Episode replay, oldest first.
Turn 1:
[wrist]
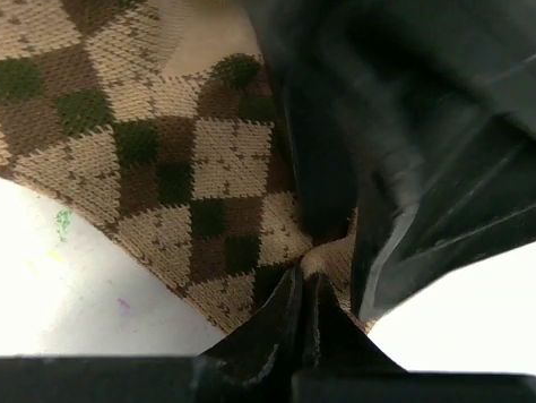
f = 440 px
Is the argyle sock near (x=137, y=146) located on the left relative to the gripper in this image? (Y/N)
Y
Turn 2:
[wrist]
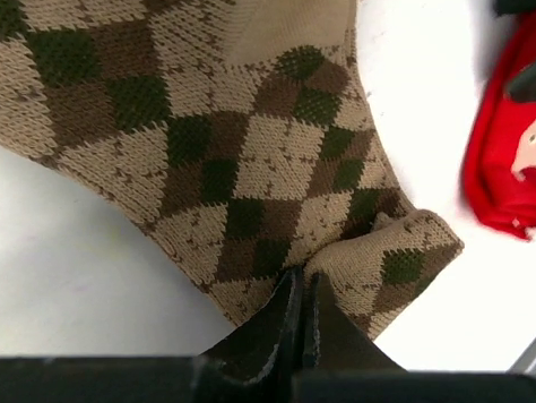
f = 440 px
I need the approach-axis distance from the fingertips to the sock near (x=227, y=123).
Something like 14 mm.
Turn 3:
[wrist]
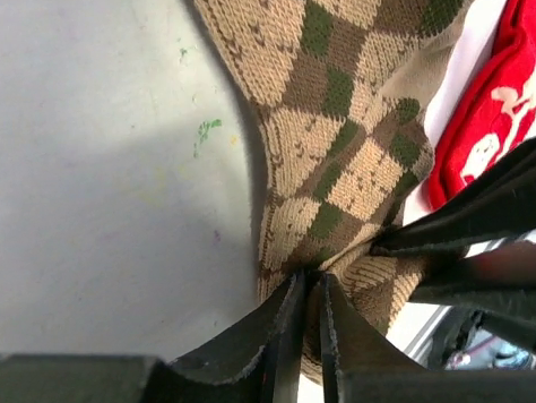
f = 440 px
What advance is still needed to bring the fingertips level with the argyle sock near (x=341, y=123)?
25 mm forward.
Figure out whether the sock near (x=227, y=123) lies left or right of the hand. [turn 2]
Confirmed: left.
